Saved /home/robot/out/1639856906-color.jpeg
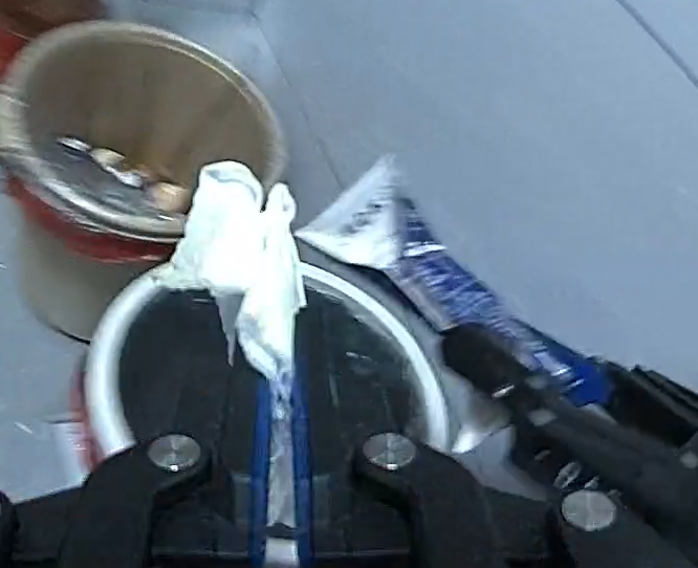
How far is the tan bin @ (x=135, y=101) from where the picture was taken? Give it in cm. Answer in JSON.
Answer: {"answer_cm": 67.0}
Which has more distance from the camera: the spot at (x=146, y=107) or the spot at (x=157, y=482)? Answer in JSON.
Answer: {"answer": "spot at (x=146, y=107)"}
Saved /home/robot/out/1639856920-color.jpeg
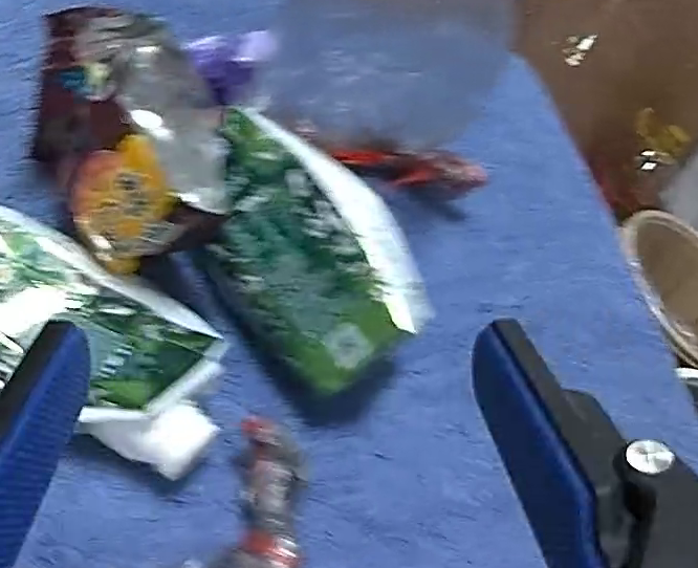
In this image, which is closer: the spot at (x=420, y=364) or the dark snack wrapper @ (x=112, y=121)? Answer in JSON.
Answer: {"answer": "dark snack wrapper @ (x=112, y=121)"}
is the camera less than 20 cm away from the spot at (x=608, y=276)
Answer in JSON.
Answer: {"answer": false}
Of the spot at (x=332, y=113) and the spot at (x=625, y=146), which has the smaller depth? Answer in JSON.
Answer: {"answer": "spot at (x=332, y=113)"}
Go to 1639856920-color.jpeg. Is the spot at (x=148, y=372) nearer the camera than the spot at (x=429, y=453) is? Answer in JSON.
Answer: {"answer": true}
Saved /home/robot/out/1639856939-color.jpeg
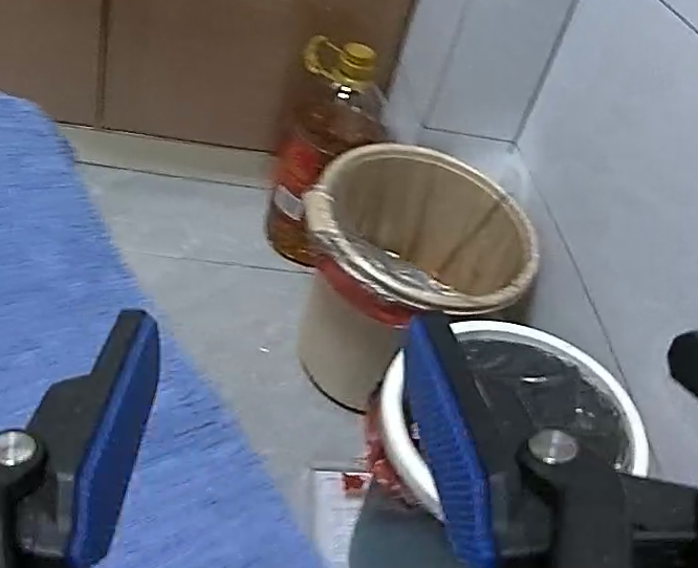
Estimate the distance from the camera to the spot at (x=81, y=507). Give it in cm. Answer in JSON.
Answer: {"answer_cm": 7.2}
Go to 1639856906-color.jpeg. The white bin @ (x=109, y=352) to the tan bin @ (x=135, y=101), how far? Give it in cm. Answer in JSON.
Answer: {"answer_cm": 38.7}
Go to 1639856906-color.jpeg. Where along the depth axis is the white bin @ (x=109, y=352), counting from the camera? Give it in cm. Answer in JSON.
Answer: {"answer_cm": 38.7}
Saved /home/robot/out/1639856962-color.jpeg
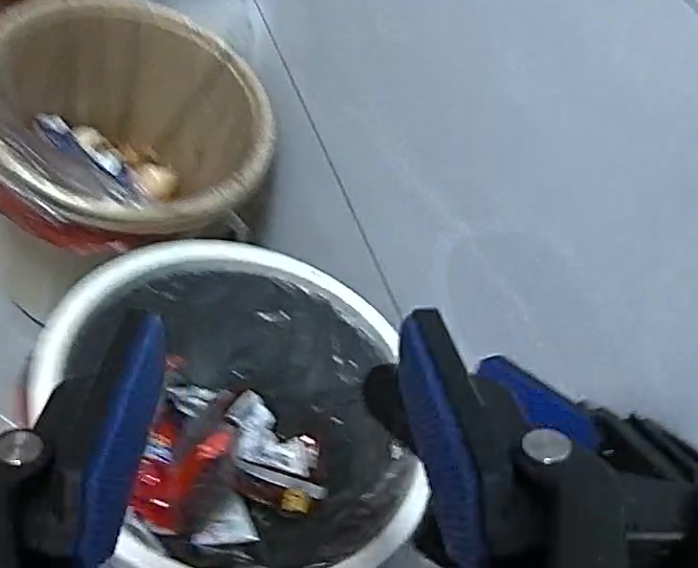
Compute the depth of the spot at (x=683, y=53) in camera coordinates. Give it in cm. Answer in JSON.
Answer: {"answer_cm": 26.1}
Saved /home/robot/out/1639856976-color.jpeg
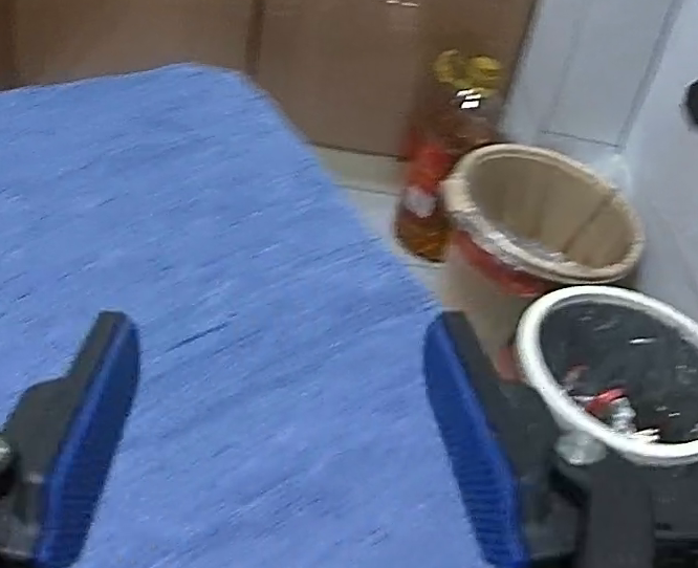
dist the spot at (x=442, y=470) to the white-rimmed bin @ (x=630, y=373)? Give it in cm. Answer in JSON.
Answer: {"answer_cm": 48.5}
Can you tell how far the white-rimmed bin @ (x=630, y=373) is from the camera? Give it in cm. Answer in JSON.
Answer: {"answer_cm": 69.7}
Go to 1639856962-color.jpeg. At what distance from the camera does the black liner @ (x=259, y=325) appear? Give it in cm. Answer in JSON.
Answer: {"answer_cm": 47.0}
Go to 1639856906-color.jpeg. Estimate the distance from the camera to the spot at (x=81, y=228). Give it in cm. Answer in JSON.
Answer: {"answer_cm": 47.7}
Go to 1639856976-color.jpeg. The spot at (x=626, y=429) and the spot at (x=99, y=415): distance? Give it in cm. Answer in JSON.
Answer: {"answer_cm": 64.9}
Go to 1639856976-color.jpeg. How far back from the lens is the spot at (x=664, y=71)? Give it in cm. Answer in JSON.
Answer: {"answer_cm": 80.2}
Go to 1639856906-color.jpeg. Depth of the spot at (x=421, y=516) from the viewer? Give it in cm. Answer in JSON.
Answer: {"answer_cm": 7.7}
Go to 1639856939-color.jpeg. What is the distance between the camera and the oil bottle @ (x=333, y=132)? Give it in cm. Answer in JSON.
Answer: {"answer_cm": 89.3}
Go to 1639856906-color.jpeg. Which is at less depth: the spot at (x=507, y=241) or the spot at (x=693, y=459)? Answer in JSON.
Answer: {"answer": "spot at (x=693, y=459)"}
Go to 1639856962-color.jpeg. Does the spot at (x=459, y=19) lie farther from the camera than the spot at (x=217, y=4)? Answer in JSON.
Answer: {"answer": false}
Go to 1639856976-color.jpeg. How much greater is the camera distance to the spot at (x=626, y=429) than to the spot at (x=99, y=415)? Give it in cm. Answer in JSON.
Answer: {"answer_cm": 53.9}
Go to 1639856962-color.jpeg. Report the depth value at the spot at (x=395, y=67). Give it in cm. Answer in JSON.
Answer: {"answer_cm": 44.4}
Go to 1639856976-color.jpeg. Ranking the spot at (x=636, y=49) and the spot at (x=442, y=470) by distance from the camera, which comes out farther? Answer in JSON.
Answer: {"answer": "spot at (x=636, y=49)"}
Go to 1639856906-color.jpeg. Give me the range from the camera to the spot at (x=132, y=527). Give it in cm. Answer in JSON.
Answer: {"answer_cm": 7.1}
